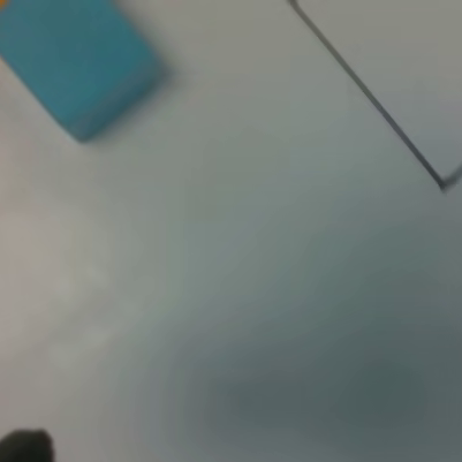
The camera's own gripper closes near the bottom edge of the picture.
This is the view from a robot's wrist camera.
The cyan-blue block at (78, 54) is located 6.8 inches from the end effector's fingertips.
